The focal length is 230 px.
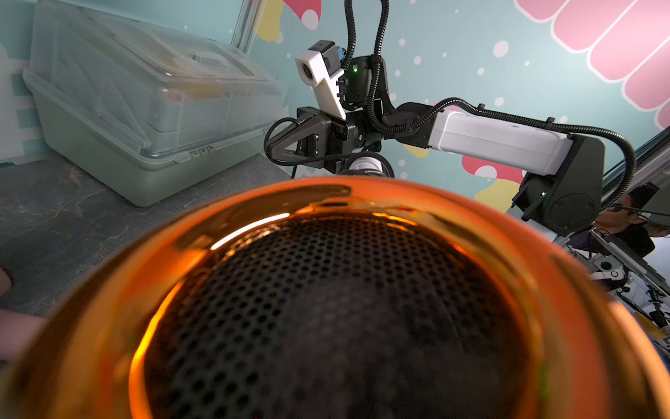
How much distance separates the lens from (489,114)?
360 millimetres

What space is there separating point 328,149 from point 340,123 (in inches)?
1.48

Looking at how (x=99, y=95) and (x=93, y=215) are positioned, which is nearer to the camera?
(x=99, y=95)

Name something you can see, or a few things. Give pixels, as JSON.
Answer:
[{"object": "orange-rimmed grille", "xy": [253, 203]}]

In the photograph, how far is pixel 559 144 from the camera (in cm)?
31.8

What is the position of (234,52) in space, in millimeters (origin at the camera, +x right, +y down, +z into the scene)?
(-260, -353, 585)

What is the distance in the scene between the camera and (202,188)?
507 millimetres

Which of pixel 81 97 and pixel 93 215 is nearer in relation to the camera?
pixel 81 97

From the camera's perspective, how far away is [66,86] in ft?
1.05

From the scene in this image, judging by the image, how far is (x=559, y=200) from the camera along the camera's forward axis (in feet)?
1.08

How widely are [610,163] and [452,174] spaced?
1.173 feet

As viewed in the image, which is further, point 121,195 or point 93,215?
point 121,195

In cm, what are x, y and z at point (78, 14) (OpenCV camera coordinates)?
(-33.9, -22.9, 30.4)

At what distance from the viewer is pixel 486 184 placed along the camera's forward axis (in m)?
0.68

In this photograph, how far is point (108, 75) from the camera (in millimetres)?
304

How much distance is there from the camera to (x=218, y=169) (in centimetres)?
54.8

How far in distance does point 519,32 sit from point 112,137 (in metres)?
0.80

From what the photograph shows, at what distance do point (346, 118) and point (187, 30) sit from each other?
1.508 ft
